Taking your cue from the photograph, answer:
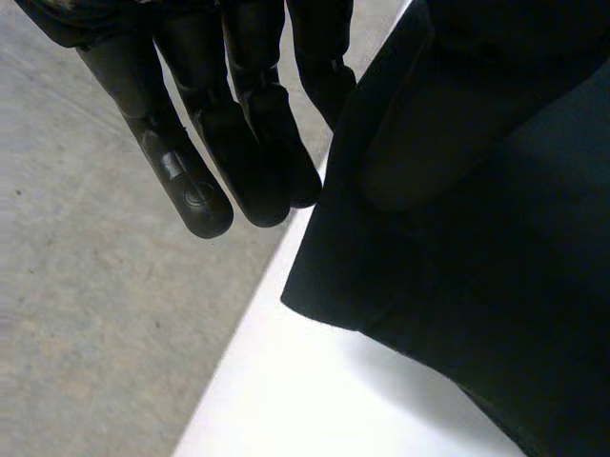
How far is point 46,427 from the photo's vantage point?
17.26 inches

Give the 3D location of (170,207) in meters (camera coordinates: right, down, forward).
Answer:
(-0.184, -0.033, 0.505)

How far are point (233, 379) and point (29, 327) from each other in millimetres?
246

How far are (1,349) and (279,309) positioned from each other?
12.57 inches

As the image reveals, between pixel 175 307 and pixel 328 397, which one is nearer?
pixel 328 397

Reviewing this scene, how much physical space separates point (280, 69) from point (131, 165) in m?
0.269

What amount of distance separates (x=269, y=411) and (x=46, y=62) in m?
0.481

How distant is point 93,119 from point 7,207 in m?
0.144

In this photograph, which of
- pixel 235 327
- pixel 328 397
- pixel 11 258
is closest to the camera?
pixel 328 397

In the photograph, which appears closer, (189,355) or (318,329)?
(318,329)

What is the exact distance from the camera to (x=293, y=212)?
1.914ft

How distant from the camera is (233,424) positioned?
40.0 cm

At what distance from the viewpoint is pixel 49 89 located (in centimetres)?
45.1

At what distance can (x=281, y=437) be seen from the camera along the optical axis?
1.049 ft

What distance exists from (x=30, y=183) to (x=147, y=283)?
180mm

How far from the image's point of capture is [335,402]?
286mm

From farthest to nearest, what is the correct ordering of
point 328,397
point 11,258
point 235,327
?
1. point 235,327
2. point 11,258
3. point 328,397

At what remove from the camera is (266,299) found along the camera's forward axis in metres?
0.500

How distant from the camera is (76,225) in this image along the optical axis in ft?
1.503

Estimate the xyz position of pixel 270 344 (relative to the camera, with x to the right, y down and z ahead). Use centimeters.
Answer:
(-4.1, 12.8, 42.5)

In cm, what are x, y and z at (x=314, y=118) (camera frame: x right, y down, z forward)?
(1.3, -18.3, 60.3)

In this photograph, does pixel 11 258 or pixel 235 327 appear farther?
pixel 235 327

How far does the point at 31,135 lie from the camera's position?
17.40 inches
